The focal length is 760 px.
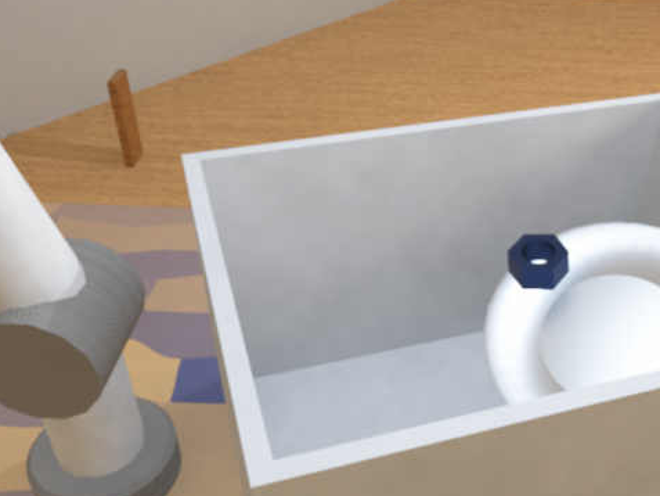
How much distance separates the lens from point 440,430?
0.33 meters

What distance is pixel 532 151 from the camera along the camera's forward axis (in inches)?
24.08

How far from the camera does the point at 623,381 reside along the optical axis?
0.35m

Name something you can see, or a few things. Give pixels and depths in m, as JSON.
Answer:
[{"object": "nut", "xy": [538, 252], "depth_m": 0.557}]

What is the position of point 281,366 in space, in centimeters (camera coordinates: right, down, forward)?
(-4.2, 10.4, 67.5)

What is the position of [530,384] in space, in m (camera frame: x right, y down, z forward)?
(0.140, 0.095, 0.517)

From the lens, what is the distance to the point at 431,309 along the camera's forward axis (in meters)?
0.68

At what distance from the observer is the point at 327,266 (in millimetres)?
626

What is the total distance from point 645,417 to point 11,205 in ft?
1.19

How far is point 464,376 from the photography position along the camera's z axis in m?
0.66

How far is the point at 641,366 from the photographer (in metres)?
0.51

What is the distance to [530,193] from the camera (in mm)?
635
